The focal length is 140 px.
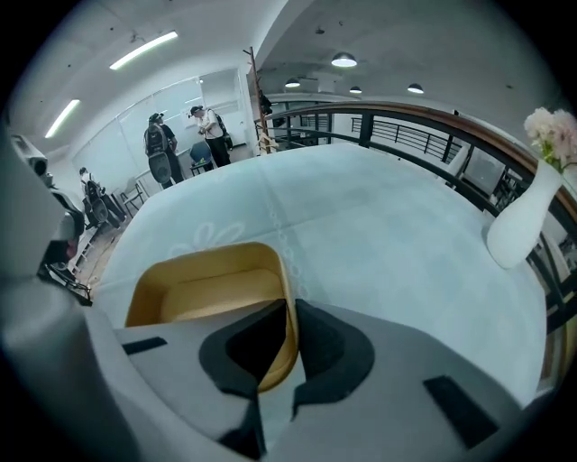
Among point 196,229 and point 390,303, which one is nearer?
point 390,303

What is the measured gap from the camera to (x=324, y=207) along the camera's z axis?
9.12 inches

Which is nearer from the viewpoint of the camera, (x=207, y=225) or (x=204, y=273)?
(x=204, y=273)

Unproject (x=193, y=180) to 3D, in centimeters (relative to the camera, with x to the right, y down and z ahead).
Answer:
(-36.4, -19.8, 43.1)

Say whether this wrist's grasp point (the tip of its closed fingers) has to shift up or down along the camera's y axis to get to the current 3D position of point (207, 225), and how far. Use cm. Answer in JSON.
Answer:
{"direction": "up", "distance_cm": 6.9}

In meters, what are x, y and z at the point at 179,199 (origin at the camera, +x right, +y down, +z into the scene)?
(-0.321, -0.099, 0.328)

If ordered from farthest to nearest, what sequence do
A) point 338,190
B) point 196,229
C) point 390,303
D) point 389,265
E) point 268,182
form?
point 268,182 > point 338,190 > point 196,229 > point 389,265 > point 390,303

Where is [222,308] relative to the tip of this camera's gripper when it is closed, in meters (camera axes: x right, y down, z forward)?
(-0.069, 0.030, 0.026)

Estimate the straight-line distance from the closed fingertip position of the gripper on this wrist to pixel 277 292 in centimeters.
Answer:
3.0

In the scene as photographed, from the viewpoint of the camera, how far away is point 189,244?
0.642 ft

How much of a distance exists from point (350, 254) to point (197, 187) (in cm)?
45.8

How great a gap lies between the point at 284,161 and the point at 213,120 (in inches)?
112.01

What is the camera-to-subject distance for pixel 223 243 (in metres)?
0.191

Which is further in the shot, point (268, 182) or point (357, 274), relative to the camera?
point (268, 182)

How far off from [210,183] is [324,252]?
0.398 m

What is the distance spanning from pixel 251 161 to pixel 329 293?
521 mm

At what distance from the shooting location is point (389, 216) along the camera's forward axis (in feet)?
0.665

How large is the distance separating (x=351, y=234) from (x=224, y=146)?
129.84 inches

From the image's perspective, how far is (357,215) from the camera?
0.689ft

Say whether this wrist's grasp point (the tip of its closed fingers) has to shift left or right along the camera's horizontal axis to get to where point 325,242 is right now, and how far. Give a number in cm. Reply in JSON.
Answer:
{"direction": "right", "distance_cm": 5.4}

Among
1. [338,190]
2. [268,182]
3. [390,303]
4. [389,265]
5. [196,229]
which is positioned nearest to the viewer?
[390,303]

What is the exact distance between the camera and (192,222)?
23.9 cm

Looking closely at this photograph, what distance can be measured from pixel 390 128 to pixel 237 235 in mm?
7265

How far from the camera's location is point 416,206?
0.217m

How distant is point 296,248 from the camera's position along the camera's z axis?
0.174m

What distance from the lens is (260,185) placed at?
31.6 cm

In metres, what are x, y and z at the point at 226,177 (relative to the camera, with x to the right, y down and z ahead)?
(-0.202, -0.179, 0.392)
